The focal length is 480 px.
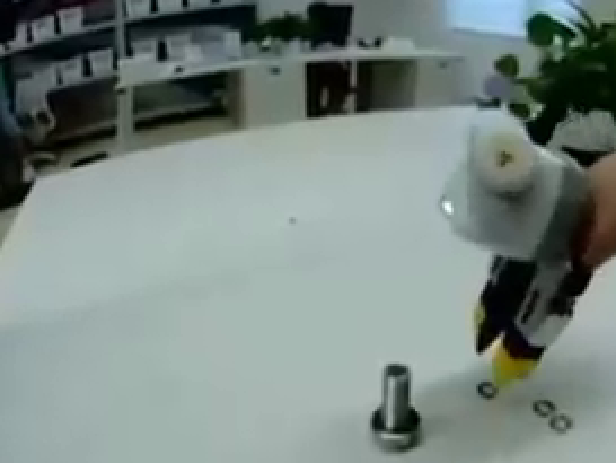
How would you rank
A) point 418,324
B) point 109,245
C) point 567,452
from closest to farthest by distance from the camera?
point 567,452 → point 418,324 → point 109,245

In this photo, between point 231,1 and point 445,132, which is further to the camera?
point 231,1

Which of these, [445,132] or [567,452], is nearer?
[567,452]

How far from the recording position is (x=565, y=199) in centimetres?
23.9

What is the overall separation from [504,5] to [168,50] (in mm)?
3192

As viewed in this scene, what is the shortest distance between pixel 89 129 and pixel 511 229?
4807 millimetres

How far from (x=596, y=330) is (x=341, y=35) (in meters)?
3.539

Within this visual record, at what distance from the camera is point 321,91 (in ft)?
11.659

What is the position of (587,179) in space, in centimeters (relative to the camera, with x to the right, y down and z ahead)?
(16.3, -3.7, 24.9)

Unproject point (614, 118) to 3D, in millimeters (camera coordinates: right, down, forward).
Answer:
(612, -261, 824)

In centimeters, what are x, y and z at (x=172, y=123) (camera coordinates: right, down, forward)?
(-134.5, -108.5, 451.9)

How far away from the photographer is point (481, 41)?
11.231 feet

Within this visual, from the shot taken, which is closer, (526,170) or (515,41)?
(526,170)

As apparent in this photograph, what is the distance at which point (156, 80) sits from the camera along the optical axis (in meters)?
2.650

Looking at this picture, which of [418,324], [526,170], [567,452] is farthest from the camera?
[418,324]

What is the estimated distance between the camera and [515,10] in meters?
3.046

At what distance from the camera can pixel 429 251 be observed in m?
0.580

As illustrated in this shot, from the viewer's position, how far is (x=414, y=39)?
4256 mm

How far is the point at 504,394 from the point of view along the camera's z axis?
35.5 cm

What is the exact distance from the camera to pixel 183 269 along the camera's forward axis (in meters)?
0.581

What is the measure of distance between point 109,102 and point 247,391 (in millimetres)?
4731

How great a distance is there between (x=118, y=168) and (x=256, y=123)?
2008mm

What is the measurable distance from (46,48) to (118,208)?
4563mm
